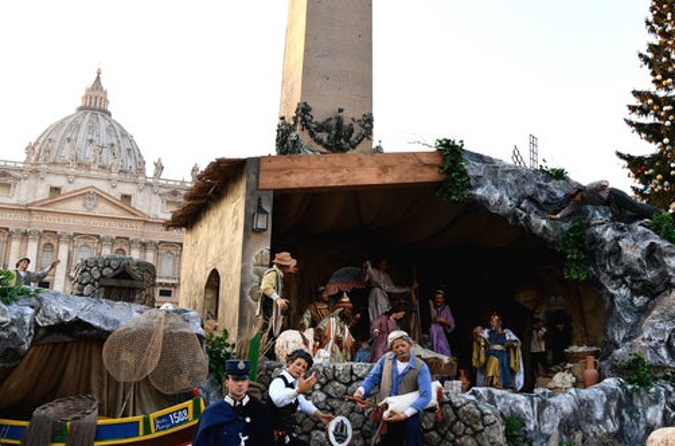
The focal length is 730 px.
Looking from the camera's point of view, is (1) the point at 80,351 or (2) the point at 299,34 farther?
(2) the point at 299,34

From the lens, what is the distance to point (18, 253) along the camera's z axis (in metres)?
70.6

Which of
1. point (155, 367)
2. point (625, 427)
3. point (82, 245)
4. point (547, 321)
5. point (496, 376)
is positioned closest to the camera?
point (155, 367)

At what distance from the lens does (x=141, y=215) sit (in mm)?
74682

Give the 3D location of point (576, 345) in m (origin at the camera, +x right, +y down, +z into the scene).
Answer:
(4.17, 2.15, 12.68)

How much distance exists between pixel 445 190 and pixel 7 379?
21.7ft

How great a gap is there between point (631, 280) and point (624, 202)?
4.79ft

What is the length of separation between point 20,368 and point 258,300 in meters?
3.23

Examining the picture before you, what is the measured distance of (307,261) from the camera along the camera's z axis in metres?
14.1

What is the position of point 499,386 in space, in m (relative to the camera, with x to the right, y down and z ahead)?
(2.61, 2.63, 11.80)

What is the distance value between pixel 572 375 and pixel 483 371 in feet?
4.72

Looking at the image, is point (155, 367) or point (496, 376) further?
point (496, 376)

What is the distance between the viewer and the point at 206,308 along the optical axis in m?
12.5

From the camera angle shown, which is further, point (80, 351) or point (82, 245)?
point (82, 245)

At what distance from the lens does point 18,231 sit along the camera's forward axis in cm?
7083

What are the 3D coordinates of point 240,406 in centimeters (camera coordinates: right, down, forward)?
(-63, 119, 487)

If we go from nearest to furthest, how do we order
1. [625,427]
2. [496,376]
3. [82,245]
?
1. [625,427]
2. [496,376]
3. [82,245]

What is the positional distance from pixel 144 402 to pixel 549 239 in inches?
276

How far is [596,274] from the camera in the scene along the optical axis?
11809mm

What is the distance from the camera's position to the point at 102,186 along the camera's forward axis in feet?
252

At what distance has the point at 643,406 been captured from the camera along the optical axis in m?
10.1

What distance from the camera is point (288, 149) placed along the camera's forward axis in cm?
1215

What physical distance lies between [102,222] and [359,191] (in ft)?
216
